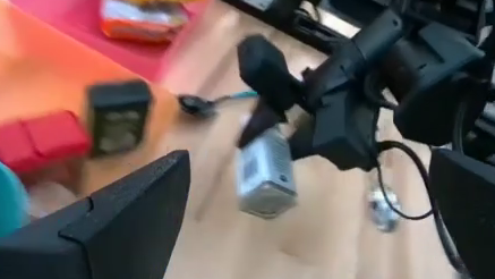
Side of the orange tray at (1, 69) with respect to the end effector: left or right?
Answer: Left
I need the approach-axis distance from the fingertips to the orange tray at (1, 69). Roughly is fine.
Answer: 12 inches
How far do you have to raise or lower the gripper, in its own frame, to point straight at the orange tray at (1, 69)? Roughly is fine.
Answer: Down 2 inches
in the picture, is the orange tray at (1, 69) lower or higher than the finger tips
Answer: Higher
